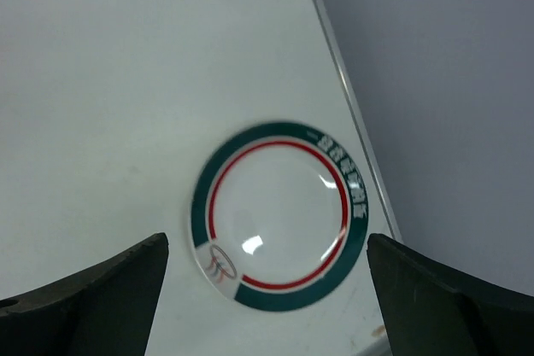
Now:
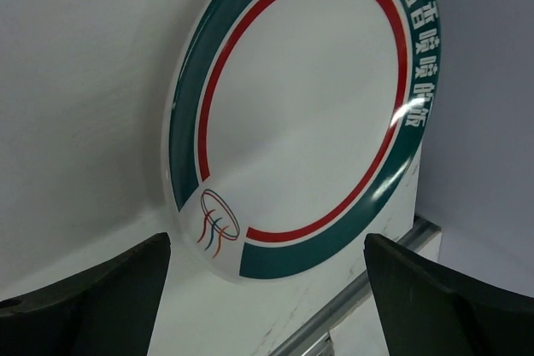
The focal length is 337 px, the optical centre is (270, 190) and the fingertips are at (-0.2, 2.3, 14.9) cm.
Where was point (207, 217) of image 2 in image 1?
[214, 259]
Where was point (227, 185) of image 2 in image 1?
[228, 245]
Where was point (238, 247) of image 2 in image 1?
[235, 283]
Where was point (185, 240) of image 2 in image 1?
[196, 264]
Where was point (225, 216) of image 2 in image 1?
[226, 263]
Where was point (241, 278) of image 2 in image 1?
[237, 305]
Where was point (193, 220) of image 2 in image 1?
[203, 257]
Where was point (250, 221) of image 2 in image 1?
[244, 271]
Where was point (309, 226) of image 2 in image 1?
[291, 283]
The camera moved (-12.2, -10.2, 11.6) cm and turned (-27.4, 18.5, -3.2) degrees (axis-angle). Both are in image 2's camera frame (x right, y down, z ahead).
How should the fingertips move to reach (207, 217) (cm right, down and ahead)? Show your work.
Same point in image 1: (214, 259)
Lens distortion: small
Corrected for the turn = (214, 259) rotated by (27.4, -18.5, 3.2) degrees = (87, 84)
Disparity in y = 84 - 217 = -133 px
Pixels from centre = 84 - 190 = -106 px
Depth = (focal length * move down - pixels from centre * move ahead) / disparity = (337 * (-10.2) - (-106) * 11.6) / (-133) = (-3437.4 - (-1229.6)) / (-133) = -2207.8 / (-133) = 16.6 cm
Right of the camera = (x - centre x) * depth / focal length = (207 - 270) * 16.6 / 337 = -3.1 cm
Down from the camera = (y - centre y) * depth / focal length = (217 - 190) * 16.6 / 337 = 1.3 cm
Offset = (right, down, depth) - fingertips = (-3.1, 1.3, 16.6) - (-0.2, 2.3, 14.9) = (-2.9, -1.0, 1.7) cm
Between the fingers? no
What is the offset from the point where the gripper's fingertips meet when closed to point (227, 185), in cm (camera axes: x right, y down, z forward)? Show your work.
Same point in image 1: (228, 245)
Lens distortion: small
Corrected for the turn = (228, 245) rotated by (27.4, -18.5, 3.2) degrees = (103, 69)
Disparity in x = 103 - 227 = -124 px
Pixels from centre = 103 - 270 = -167 px
Depth = (focal length * move right - pixels from centre * move ahead) / disparity = (337 * (-12.2) - (-167) * 11.6) / (-124) = (-4111.4 - (-1937.2)) / (-124) = -2174.2 / (-124) = 17.5 cm
Right of the camera = (x - centre x) * depth / focal length = (227 - 270) * 17.5 / 337 = -2.2 cm
Down from the camera = (y - centre y) * depth / focal length = (185 - 190) * 17.5 / 337 = -0.3 cm
Offset = (right, down, depth) - fingertips = (-2.2, -0.3, 17.5) - (-0.2, 2.3, 14.9) = (-2.0, -2.6, 2.6) cm
Between the fingers? no
